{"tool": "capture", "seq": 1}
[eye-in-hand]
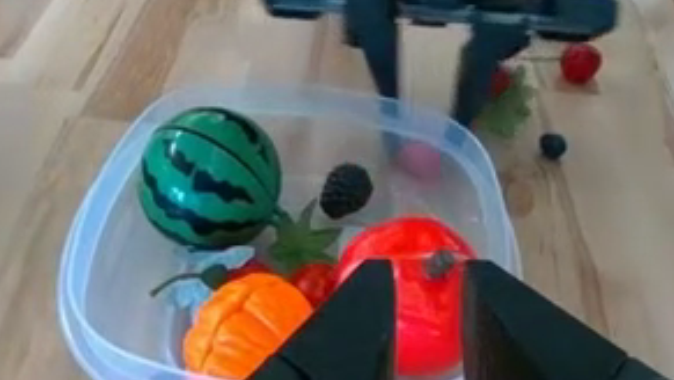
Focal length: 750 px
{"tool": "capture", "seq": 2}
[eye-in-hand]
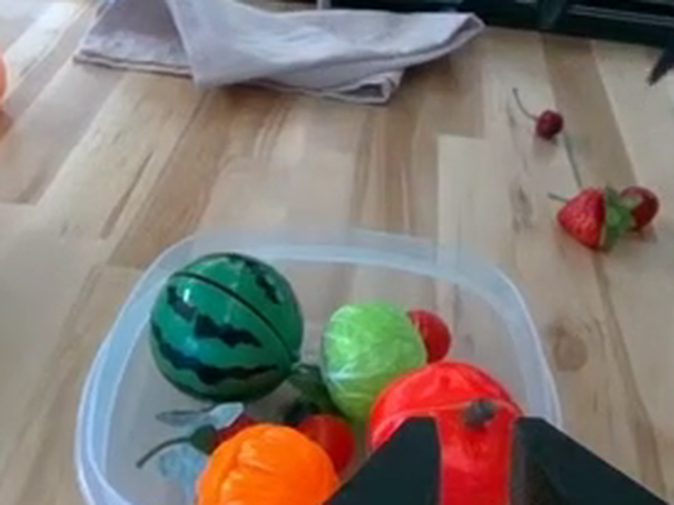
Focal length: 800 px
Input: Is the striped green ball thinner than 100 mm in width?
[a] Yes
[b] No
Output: a
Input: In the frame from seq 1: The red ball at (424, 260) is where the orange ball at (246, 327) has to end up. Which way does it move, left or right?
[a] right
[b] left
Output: a
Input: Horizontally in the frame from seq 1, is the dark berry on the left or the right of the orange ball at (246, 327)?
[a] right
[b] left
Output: a
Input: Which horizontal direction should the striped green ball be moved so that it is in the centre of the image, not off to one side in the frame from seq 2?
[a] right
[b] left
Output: a
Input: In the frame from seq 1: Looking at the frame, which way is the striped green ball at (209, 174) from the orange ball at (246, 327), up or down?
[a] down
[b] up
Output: b
